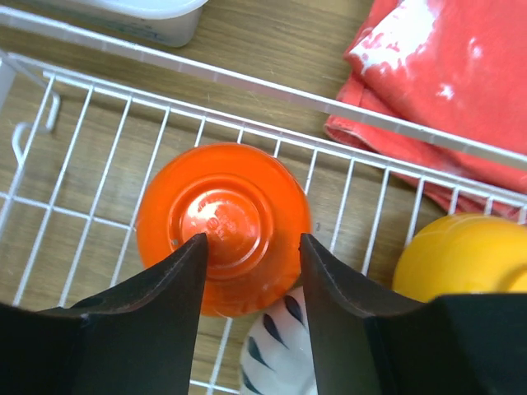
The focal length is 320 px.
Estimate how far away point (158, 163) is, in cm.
25.9
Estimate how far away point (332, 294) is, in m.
0.079
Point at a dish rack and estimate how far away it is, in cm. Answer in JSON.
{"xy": [248, 82], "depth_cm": 16.0}
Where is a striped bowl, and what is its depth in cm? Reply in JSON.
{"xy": [272, 346], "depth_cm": 17.4}
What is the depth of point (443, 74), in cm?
23.4
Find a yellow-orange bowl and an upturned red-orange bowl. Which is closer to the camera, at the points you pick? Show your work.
Yellow-orange bowl: pixel (465, 256), depth ≈ 18.3 cm
Upturned red-orange bowl: pixel (223, 223), depth ≈ 15.5 cm
Compare the depths: 15.5 < 18.3
Closer: upturned red-orange bowl
